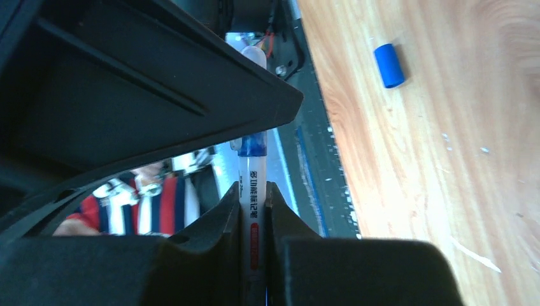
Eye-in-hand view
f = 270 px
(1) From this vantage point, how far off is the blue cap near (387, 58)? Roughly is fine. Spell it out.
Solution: Twenty-one centimetres.
